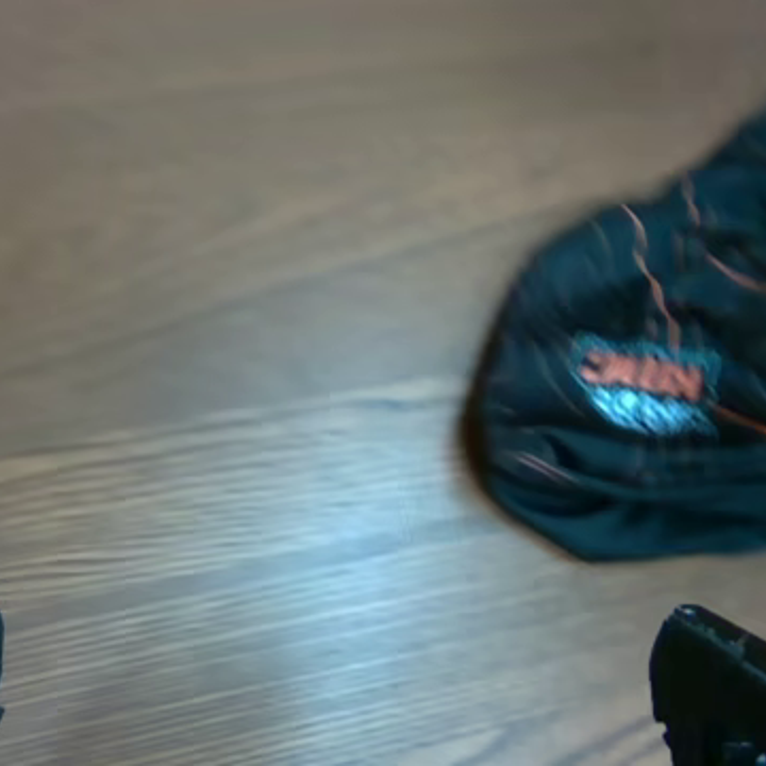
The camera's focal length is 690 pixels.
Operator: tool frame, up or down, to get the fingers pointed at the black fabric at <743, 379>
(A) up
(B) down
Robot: B
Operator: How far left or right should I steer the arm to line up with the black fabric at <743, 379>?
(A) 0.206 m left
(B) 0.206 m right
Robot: B
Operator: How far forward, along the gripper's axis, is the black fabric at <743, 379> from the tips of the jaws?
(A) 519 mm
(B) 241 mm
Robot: B
